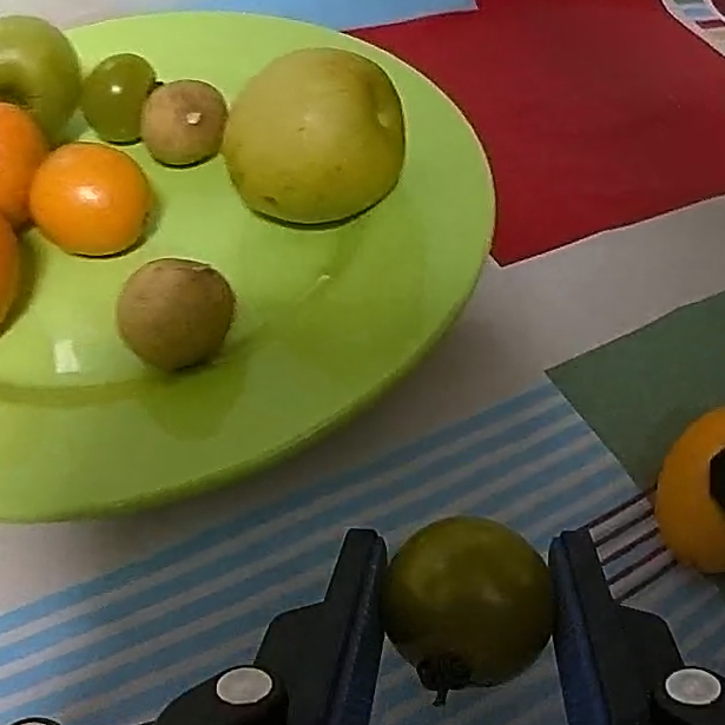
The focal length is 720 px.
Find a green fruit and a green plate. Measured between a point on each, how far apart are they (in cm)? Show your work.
Green fruit: pixel (470, 601), depth ≈ 10.3 cm
Green plate: pixel (146, 440), depth ≈ 13.9 cm
Gap across the image ≈ 6.9 cm
Depth gap = 13.9 - 10.3 = 3.6 cm
Straight-line distance = sqrt(gap across the image^2 + depth gap^2) = sqrt(6.9^2 + 3.6^2) = 7.8 cm
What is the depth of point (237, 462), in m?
0.14
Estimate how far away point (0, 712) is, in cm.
10.9
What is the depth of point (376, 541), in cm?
11.5
